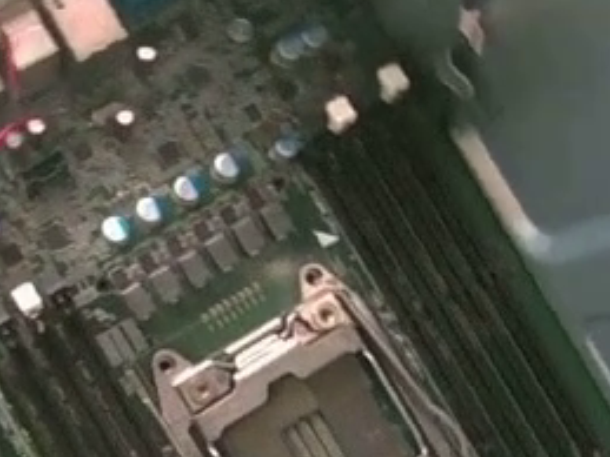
(1) Okay, the surface at [283, 81] versus the surface at [606, 156]: which one's closer to the camera?
Solution: The surface at [606, 156].
(2) Measure how far the surface at [260, 45] and the surface at [283, 81] are from each other.
Solution: Around 1.5 cm.
(3) From this vantage point, how far off is the surface at [147, 444]?
Solution: Around 28.4 cm.
(4) Would the surface at [547, 187] be more than 19 cm from the camera in this shot? (yes/no)
Solution: Yes.
(5) Looking at this photo, what's the depth of the surface at [413, 403]?
Solution: Around 31.1 cm.
(6) Where along the depth axis is the surface at [260, 45], counting from the camera?
Solution: Around 32.2 cm.
(7) How far does the surface at [582, 102] lie from the point of view of this shot?
Solution: Around 26.9 cm.
